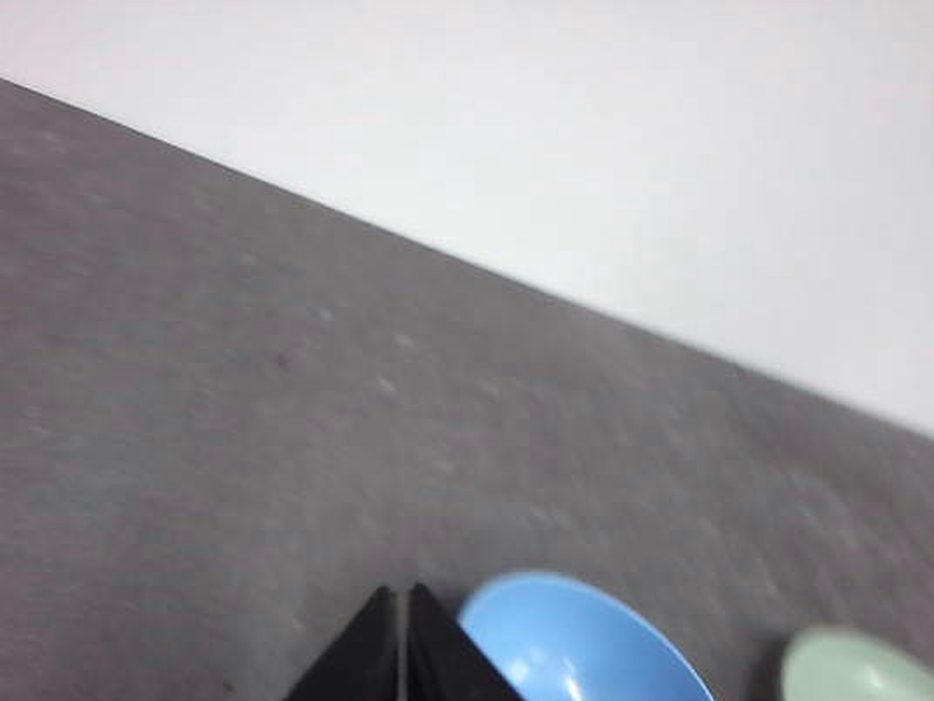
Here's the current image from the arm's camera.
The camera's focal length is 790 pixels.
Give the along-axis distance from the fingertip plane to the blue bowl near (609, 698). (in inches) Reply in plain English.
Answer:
Along the gripper's pointing direction, the blue bowl near (609, 698) lies ahead of the fingertips by 8.1in.
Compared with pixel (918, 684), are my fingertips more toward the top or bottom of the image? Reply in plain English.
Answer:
The fingertips are closer to the top edge than pixel (918, 684).
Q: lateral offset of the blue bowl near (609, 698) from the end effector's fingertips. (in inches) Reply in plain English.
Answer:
Measured left/right from the fingertips, the blue bowl near (609, 698) sits 3.8in right.
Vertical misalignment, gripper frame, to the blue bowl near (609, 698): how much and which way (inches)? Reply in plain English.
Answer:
In the wrist camera image, the vertical offset of the blue bowl near (609, 698) from the gripper's pointing line is 7.4in down.
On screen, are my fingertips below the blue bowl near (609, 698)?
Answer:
No.
